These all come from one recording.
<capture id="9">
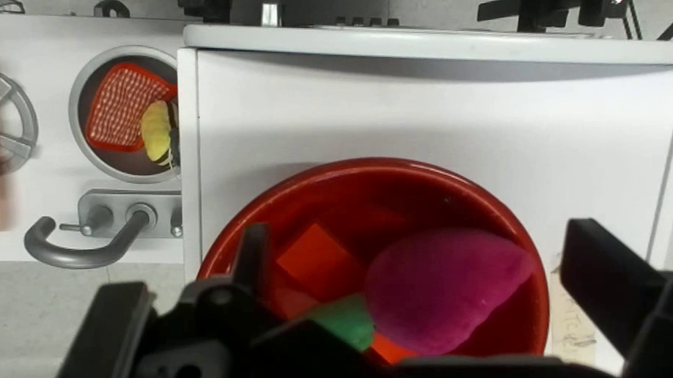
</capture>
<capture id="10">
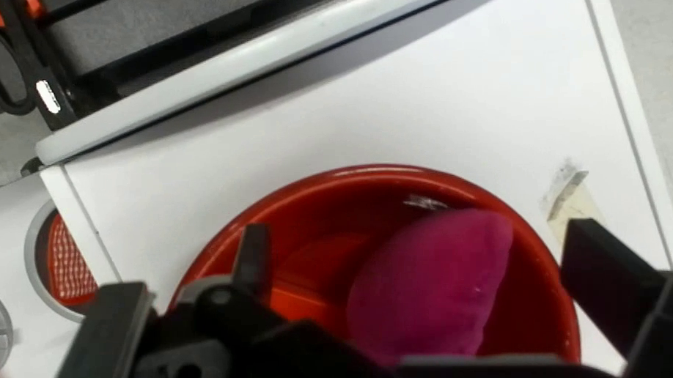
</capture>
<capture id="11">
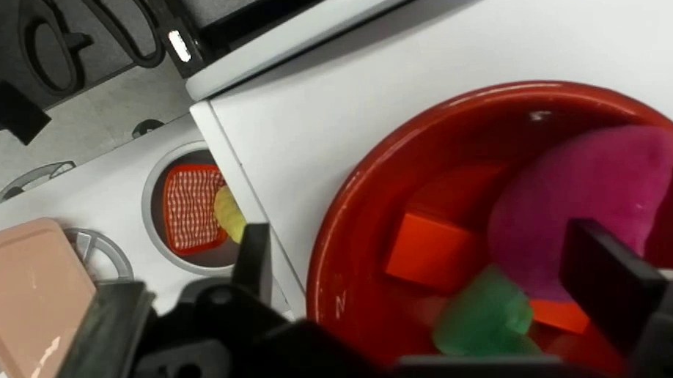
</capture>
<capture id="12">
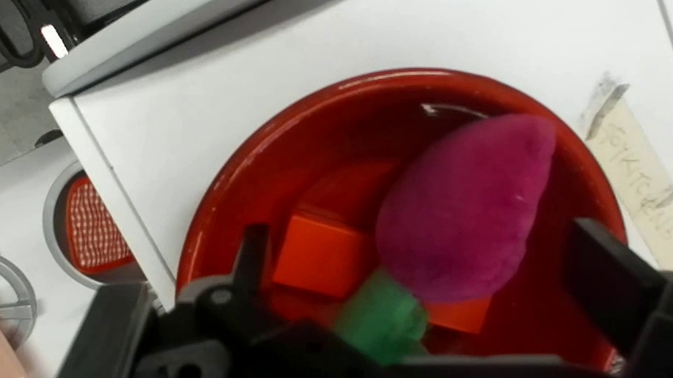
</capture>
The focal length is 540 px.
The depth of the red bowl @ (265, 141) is 170mm.
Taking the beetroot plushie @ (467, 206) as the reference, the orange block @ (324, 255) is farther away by 43mm.
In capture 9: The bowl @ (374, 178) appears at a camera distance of 232mm.
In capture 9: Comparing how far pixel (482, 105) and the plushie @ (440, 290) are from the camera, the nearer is the plushie @ (440, 290).
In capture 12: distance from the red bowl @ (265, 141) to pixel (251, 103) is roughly 55mm
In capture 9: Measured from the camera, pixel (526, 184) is 281mm away.
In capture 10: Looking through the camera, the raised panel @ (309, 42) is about 180mm away.
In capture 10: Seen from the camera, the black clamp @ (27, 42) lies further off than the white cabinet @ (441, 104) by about 46mm.
